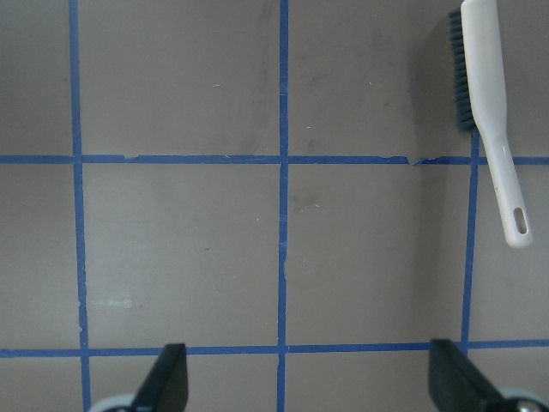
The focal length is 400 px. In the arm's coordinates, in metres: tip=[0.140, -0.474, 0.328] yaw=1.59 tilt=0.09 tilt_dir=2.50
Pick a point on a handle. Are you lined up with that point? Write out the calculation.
Handle: pixel (515, 221)
Where the gripper would land: (273, 246)
Error right in the picture ≈ 0.254 m
Error up in the picture ≈ 0.031 m
Picture right, in the arm's axes = (cos(yaw), sin(yaw)) = (cos(1.59), sin(1.59)) = (-0.019, 1.000)
Picture up, in the arm's axes = (-sin(yaw), cos(yaw)) = (-1.000, -0.019)
Move = error right · picture right + error up · picture up = 0.254 · (-0.019, 1.000) + 0.031 · (-1.000, -0.019) = (-0.036, 0.253) m
Goal = tip + move = (0.140, -0.474) + (-0.036, 0.253) = (0.104, -0.221) m
Length of the move = √((-0.036)² + 0.253²) = 0.256 m
Lined up (within 0.02 m)? 0.256 ≥ 0.02, so no
